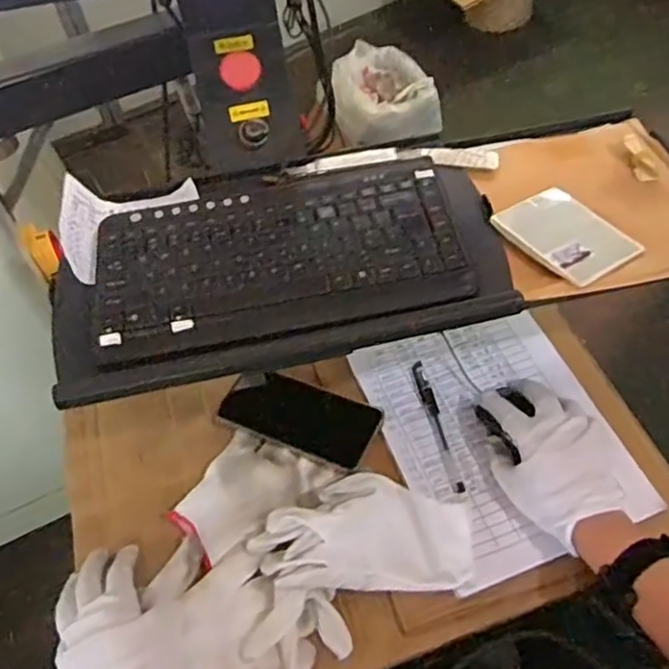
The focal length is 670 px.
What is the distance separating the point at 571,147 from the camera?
0.650m

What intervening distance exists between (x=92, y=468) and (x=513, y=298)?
0.437 meters

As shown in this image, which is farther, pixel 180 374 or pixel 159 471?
pixel 159 471

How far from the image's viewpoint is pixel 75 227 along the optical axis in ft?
1.970

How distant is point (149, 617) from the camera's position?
0.579 metres

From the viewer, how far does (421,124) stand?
1.682 m

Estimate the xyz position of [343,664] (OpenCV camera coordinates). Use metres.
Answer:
(0.008, 0.273, 0.570)

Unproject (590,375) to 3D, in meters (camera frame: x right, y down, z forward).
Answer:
(0.268, 0.042, 0.697)

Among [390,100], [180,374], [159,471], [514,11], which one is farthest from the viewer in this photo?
[514,11]

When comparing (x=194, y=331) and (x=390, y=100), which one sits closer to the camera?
(x=194, y=331)

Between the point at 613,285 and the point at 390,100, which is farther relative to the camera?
the point at 390,100

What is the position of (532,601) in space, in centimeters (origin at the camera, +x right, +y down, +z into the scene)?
(16.9, 22.6, 57.9)

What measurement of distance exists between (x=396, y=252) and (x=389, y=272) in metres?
0.021

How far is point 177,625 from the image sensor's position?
57.9cm

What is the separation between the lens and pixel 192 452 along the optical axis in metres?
0.675

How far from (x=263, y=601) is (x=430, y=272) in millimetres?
320

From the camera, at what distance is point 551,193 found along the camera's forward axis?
60.7 cm

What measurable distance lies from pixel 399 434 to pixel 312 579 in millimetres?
166

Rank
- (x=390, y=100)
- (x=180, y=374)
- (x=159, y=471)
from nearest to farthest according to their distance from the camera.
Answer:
(x=180, y=374)
(x=159, y=471)
(x=390, y=100)

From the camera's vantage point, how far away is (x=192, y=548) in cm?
62.5

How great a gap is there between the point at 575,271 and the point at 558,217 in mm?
67

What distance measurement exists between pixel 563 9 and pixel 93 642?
2056 mm

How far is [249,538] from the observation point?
62.2 cm
